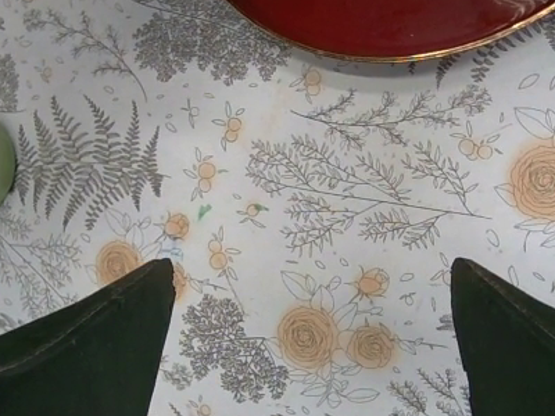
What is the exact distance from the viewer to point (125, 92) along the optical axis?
1.302 feet

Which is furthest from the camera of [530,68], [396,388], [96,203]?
[96,203]

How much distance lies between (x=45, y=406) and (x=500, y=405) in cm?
8.2

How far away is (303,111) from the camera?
1.140 ft

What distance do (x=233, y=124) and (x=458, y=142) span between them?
0.479 ft

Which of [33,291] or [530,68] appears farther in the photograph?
[33,291]

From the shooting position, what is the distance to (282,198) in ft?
1.158

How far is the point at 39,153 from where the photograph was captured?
426 mm

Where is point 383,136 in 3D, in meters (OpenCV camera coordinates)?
(0.065, -0.044, 0.328)

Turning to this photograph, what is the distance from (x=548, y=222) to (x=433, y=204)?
0.211ft

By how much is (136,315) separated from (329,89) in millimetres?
248

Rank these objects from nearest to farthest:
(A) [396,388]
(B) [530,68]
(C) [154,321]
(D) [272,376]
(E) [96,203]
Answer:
(C) [154,321] < (B) [530,68] < (A) [396,388] < (D) [272,376] < (E) [96,203]

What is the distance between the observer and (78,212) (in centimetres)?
41.3

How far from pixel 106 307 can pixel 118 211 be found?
303mm

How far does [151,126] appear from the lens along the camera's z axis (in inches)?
15.32

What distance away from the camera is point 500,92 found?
11.94 inches

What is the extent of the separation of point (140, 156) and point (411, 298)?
8.29 inches

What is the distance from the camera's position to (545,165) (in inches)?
11.60

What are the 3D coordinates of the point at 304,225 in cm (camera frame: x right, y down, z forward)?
(1.8, 1.1, 34.8)

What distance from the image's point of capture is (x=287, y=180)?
0.352 metres

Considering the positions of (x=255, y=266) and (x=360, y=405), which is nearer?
(x=360, y=405)

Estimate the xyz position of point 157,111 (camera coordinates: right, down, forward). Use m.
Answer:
(-0.083, -0.068, 0.387)

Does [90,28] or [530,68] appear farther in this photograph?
[90,28]
